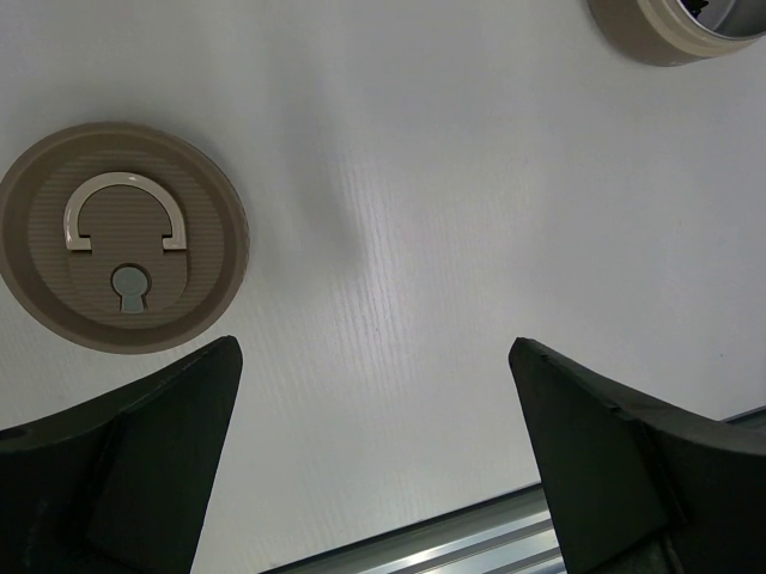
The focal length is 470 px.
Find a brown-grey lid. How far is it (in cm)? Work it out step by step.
Pixel: (126, 238)
Endpoints: (124, 123), (124, 352)
Size in pixels = 352 - 123 = 229 px
Actual size: about 11.3 cm
Depth = focal length * actual size / size in pixels = 470 * 11.3 / 229 = 23.2 cm
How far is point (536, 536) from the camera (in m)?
0.36
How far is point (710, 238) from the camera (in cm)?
33.0
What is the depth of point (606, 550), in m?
0.09
